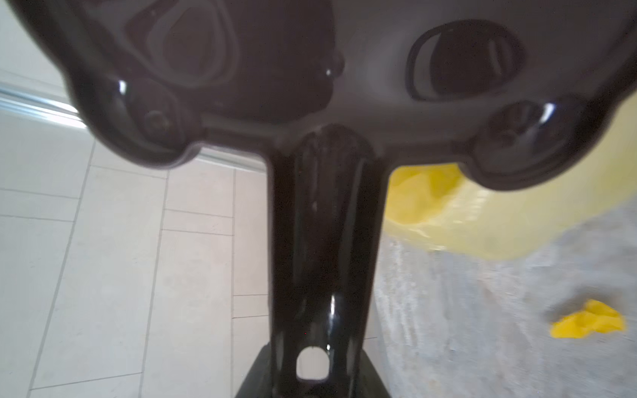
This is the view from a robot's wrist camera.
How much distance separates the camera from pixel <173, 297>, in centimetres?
It's roughly 41.1 centimetres from the lens.
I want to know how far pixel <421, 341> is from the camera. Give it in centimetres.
I'd estimate 45.1 centimetres.
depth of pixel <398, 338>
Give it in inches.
It's roughly 19.3 inches from the lens.
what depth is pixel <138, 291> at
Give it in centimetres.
It's roughly 38.9 centimetres from the lens.
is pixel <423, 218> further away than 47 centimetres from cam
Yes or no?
No.
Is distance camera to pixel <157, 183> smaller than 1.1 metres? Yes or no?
Yes.
